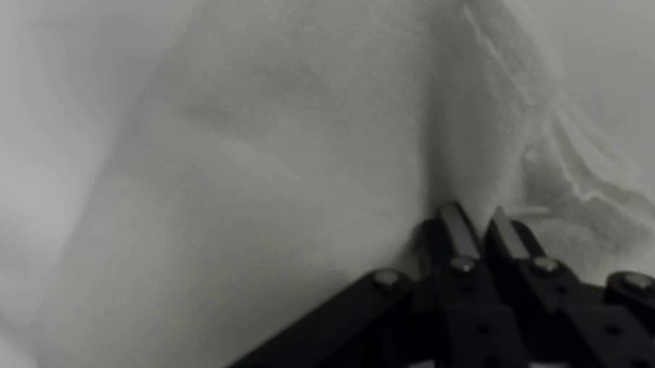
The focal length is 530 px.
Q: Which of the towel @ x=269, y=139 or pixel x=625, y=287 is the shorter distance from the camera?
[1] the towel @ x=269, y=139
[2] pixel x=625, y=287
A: [2] pixel x=625, y=287
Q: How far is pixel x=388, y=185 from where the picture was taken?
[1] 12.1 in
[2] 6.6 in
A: [2] 6.6 in
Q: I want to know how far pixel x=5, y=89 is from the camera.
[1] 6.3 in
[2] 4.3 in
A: [1] 6.3 in
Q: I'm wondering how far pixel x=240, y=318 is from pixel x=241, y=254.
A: 0.9 in
